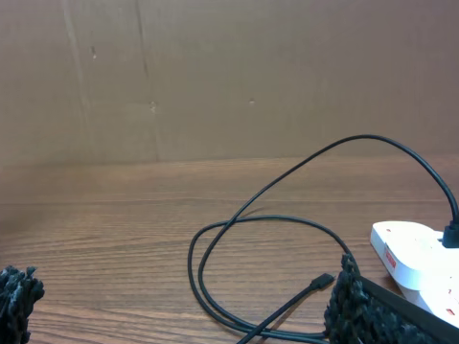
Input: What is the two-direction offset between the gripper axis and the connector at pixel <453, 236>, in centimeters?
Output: right by 22.8cm and down by 8.8cm
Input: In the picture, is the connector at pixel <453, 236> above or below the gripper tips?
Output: above
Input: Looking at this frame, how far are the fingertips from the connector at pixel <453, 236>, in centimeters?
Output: approx 28.4cm
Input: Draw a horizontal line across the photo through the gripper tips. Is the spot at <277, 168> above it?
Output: yes
